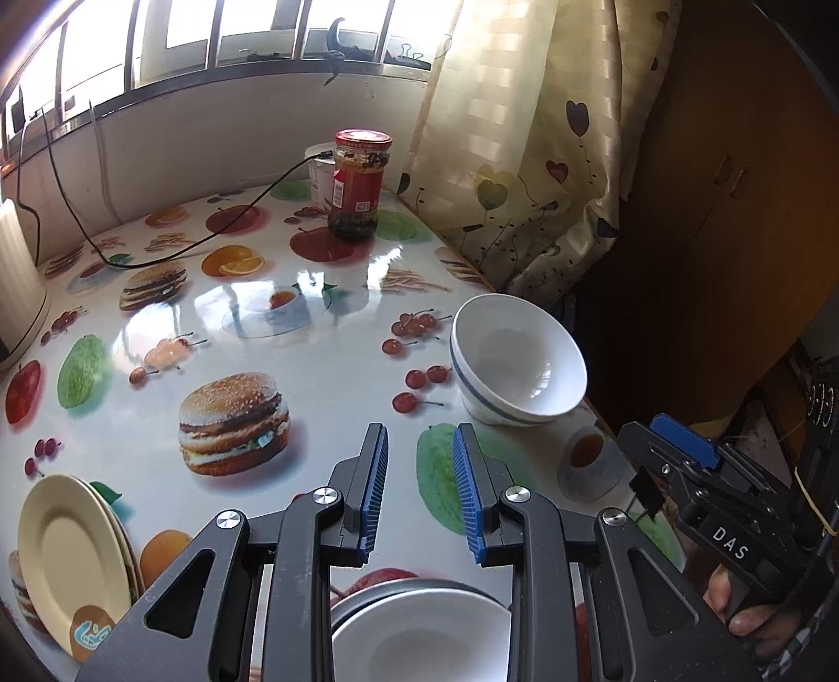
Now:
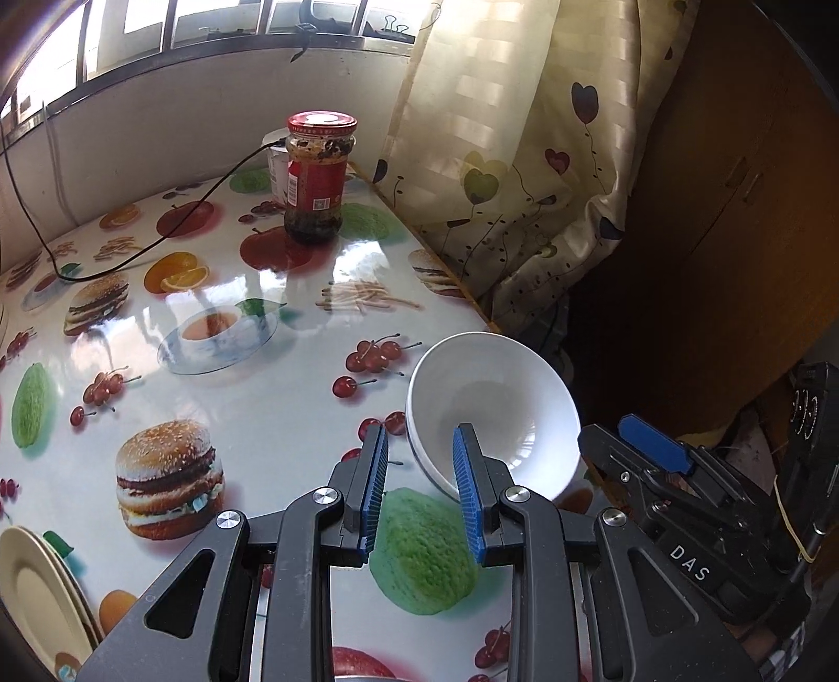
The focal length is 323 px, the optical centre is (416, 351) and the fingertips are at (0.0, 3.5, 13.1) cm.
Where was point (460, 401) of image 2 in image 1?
[486, 350]
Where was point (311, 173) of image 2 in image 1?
[356, 180]
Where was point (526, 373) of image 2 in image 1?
[540, 329]
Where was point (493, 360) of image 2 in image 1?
[512, 316]
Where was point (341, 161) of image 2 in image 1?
[380, 171]
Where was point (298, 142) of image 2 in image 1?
[345, 154]
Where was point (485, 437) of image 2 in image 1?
[505, 383]
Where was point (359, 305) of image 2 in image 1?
[398, 287]
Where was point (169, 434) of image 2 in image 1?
[236, 384]
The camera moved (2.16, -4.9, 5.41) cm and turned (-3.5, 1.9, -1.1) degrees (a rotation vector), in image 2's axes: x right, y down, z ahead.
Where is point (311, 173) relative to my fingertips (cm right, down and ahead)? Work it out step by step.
Match in image 1: (356, 180)
Lens distortion: too large to triangulate
Depth by eye ≈ 25.5 cm
Right of the camera ≈ -9.8 cm
Down from the camera ≈ -16.5 cm
From the fingertips = (right, down, depth) - fingertips = (-9.8, -16.5, 25.5) - (0.0, 3.5, 13.1) = (-9.8, -20.0, 12.4) cm
Is that point where the fingertips would close? no
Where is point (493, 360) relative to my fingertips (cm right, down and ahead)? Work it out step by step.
Match in image 1: (512, 316)
Lens distortion: small
Corrected for the turn = (512, 316) rotated by (3.5, -1.9, 1.1) degrees = (502, 298)
Shift in y = 298 - 360 = -62 px
Pixels from centre = 298 - 351 = -53 px
Depth = (focal length · move down - pixels from centre · move ahead) / shift = (323 · (-4.9) - (-53) · 5.41) / (-62) = (-1582.7 - (-286.73)) / (-62) = -1295.97 / (-62) = 20.9 cm
Right of the camera = (x - centre x) · depth / focal length = (493 - 416) · 20.9 / 323 = 5.0 cm
Down from the camera = (y - centre y) · depth / focal length = (360 - 351) · 20.9 / 323 = 0.6 cm
From the fingertips = (right, down, depth) - fingertips = (5.0, 0.6, 20.9) - (0.0, 3.5, 13.1) = (5.0, -2.9, 7.8) cm
Is that point where the fingertips would close? no
